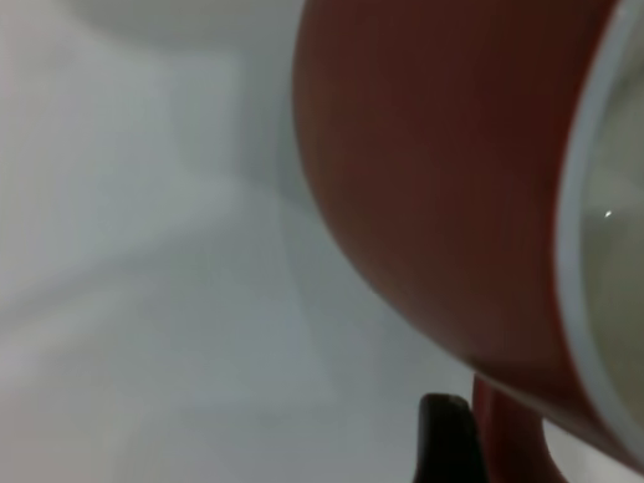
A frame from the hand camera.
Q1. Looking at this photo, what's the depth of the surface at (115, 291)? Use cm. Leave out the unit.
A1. 14.8

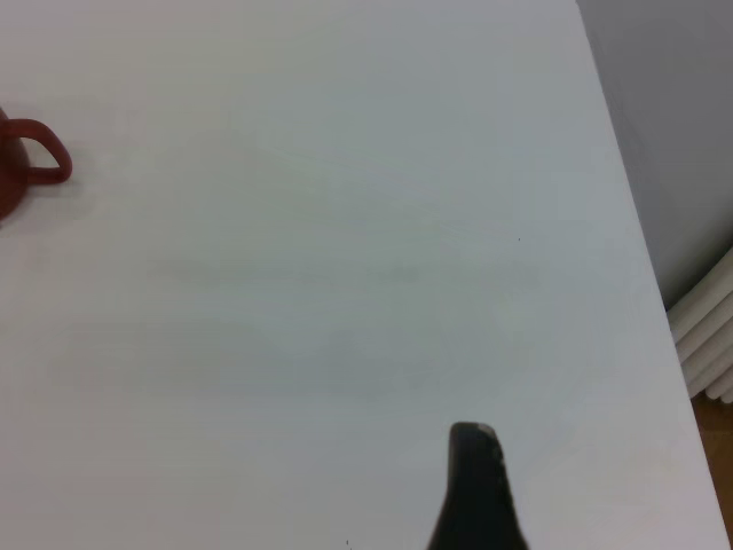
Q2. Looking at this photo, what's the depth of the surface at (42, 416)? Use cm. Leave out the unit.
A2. 46.5

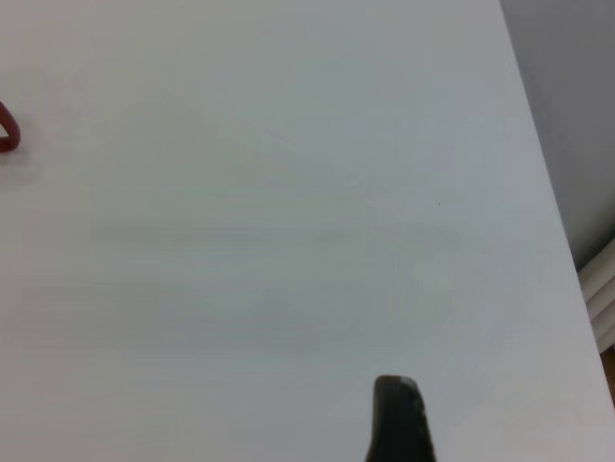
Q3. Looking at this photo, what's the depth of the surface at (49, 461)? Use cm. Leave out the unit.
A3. 43.0

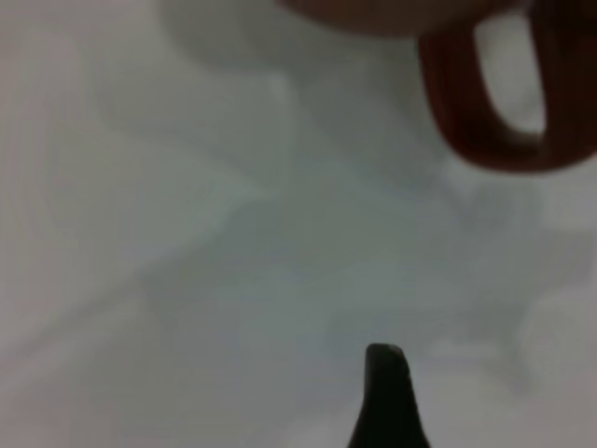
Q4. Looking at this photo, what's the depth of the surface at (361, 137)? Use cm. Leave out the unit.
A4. 17.1

